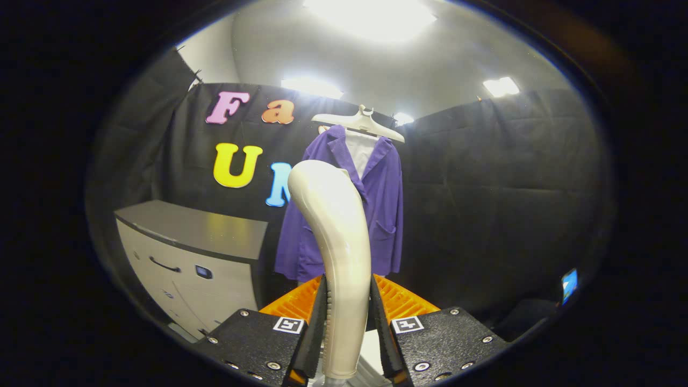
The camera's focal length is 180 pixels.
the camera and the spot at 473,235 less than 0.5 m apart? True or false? False
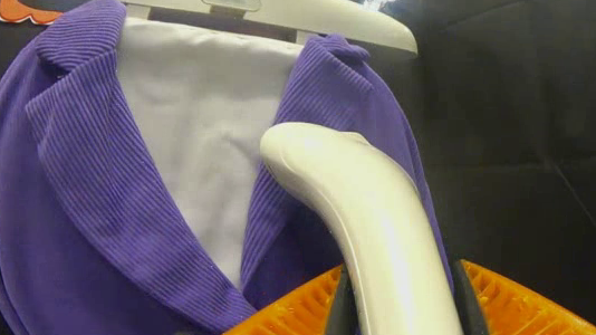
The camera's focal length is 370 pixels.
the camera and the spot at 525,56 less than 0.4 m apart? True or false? False
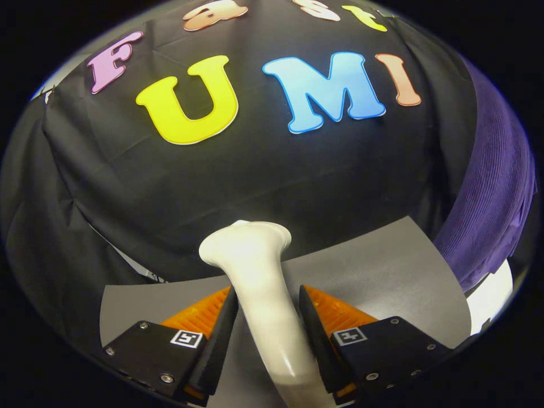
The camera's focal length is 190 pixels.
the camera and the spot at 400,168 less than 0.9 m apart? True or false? True
